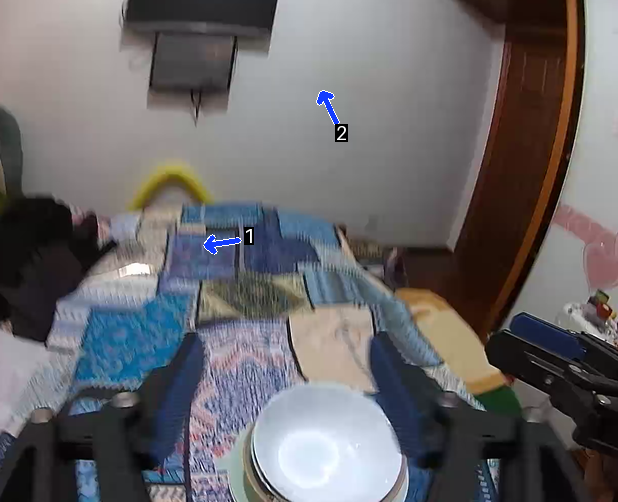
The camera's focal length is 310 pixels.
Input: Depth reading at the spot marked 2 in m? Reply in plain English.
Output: The estimated depth of the spot marked 2 from the camera is 1.57 metres.
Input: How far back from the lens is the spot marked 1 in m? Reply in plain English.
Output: The distance from the camera to the spot marked 1 is 0.83 metres.
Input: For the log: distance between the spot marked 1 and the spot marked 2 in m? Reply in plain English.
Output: The spot marked 2 lies at a distance from the spot marked 1 of about 1.18 metres.
